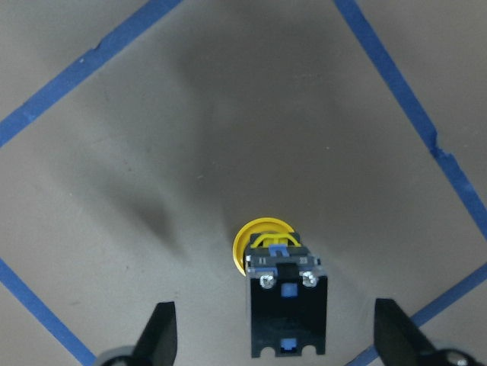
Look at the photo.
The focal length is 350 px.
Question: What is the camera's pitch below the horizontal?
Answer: 80°.

